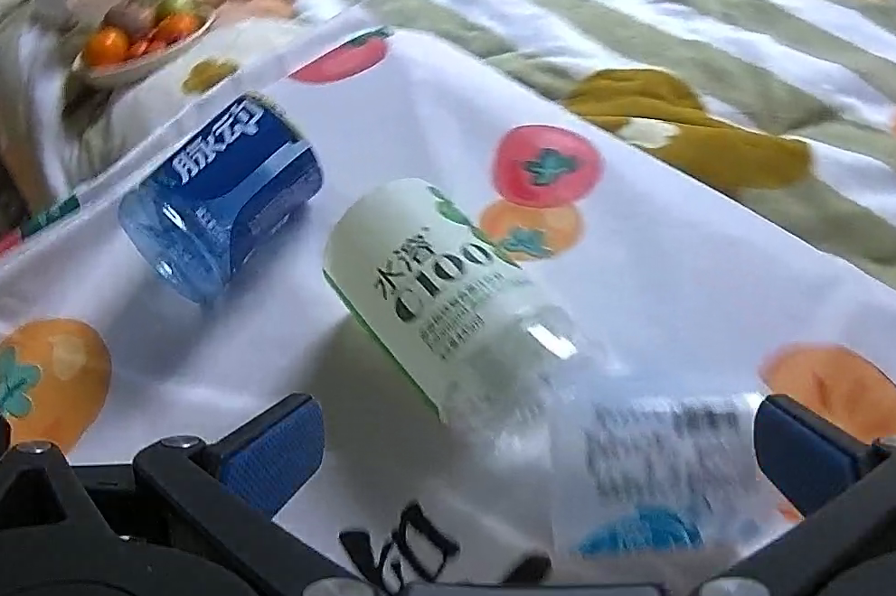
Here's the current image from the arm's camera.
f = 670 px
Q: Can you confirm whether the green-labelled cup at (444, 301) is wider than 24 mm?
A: yes
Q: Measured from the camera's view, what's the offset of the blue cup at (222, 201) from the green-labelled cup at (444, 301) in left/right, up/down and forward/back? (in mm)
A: left 103 mm, then up 38 mm, then forward 41 mm
